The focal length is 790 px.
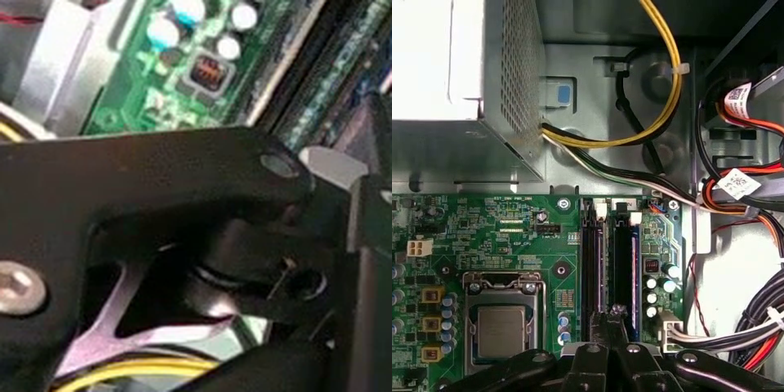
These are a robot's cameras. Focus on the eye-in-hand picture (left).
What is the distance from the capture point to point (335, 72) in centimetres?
19.9

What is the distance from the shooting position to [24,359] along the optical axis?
0.244 ft

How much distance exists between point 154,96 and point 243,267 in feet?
0.371

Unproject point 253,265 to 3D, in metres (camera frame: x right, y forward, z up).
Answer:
(0.008, 0.112, -0.010)

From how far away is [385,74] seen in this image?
0.193 metres

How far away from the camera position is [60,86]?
0.746ft

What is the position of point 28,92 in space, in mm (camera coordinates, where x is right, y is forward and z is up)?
(-45, 230, 29)

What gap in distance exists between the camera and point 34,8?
227 mm

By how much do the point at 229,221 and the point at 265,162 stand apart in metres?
0.013

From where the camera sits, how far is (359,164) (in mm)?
143

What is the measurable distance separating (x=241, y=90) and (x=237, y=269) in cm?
9.8

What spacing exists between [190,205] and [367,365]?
34 mm

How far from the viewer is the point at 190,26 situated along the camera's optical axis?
20.3 centimetres

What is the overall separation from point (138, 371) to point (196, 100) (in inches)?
2.97

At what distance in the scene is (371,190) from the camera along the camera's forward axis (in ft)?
0.401

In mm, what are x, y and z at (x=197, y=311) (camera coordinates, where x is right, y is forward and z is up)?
(1, 113, -16)

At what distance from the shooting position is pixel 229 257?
4.37 inches
